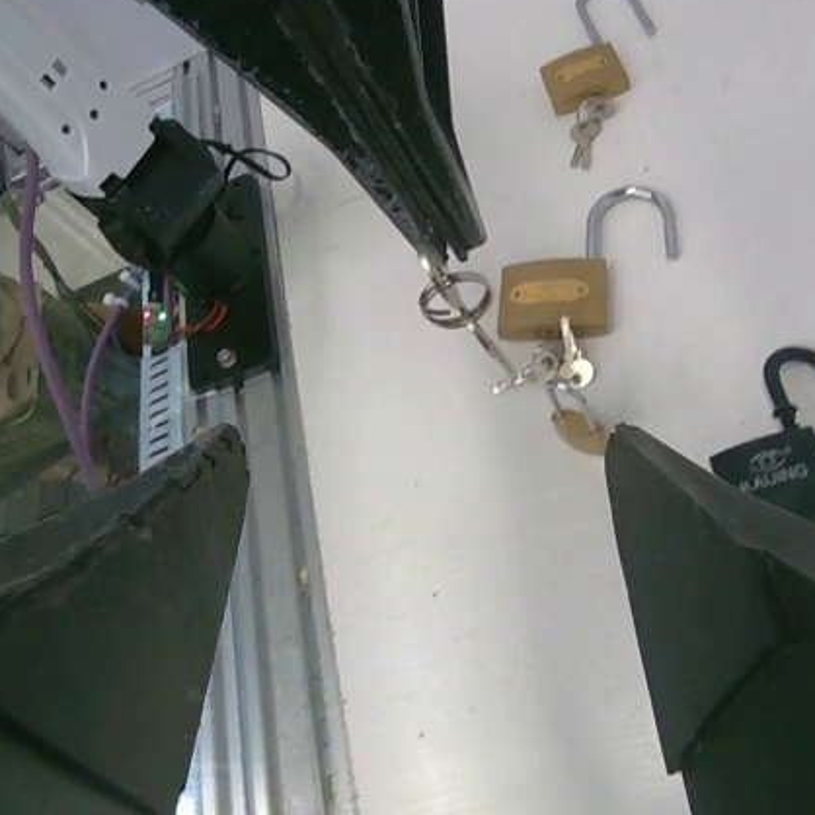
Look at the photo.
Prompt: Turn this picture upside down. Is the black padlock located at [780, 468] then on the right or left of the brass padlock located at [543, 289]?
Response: left

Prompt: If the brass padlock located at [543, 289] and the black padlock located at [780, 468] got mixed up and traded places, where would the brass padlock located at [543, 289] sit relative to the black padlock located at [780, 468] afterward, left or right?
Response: right

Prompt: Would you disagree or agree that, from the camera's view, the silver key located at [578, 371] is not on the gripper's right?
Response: disagree

